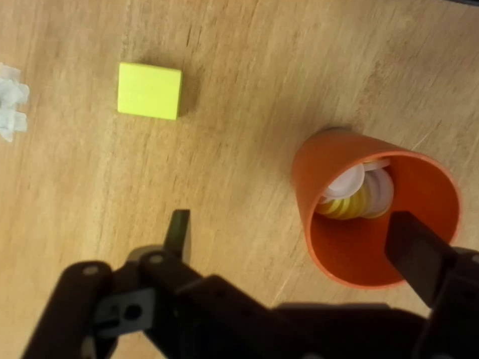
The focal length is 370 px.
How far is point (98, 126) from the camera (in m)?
0.24
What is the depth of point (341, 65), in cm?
23.2
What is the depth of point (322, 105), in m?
0.24
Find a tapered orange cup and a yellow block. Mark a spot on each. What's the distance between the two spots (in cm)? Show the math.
Tapered orange cup: pixel (345, 241), depth ≈ 22.4 cm
Yellow block: pixel (149, 82), depth ≈ 20.6 cm
Offset across the image ≈ 14.8 cm
Depth offset = 22.4 - 20.6 = 1.8 cm
Distance = √(offset across the image² + depth offset²) = √(14.8² + 1.8²) = 14.9 cm
